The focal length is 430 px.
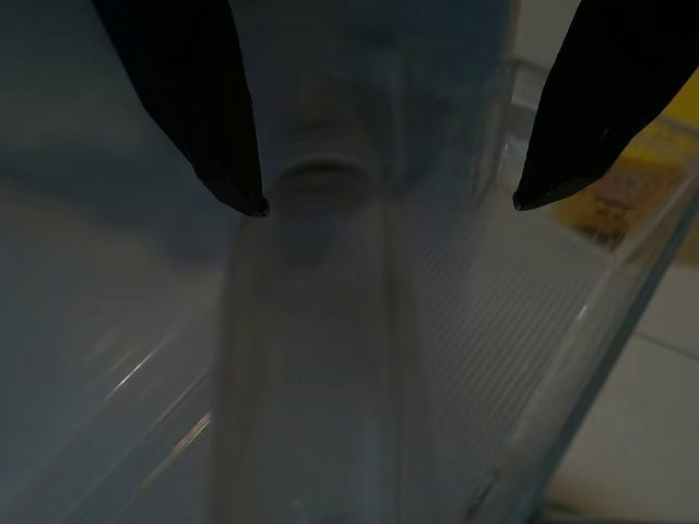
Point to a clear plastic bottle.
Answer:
[311, 361]

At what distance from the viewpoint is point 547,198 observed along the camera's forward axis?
0.10 m
